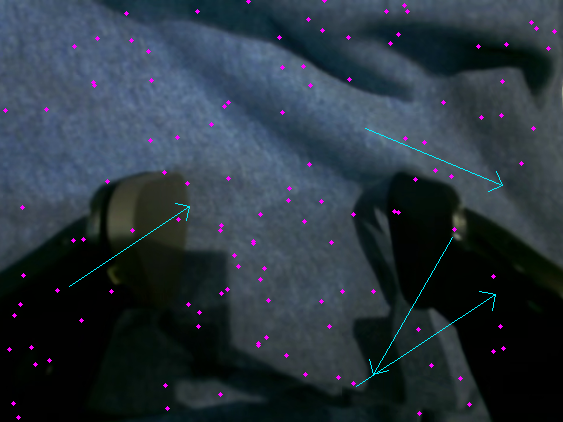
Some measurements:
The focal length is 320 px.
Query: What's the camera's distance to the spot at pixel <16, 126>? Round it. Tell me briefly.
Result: Somewhere near 10 cm.
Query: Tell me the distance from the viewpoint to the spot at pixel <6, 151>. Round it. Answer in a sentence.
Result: I'd say 10 cm.
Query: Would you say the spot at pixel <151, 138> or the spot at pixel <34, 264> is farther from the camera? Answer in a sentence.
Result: The spot at pixel <151, 138> is the more distant one.
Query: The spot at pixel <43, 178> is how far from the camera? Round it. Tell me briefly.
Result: Estimated at 10 cm.
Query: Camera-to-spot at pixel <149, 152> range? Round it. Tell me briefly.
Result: 10 cm.
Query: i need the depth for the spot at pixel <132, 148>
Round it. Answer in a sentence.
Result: The camera is 10 cm from the spot at pixel <132, 148>.
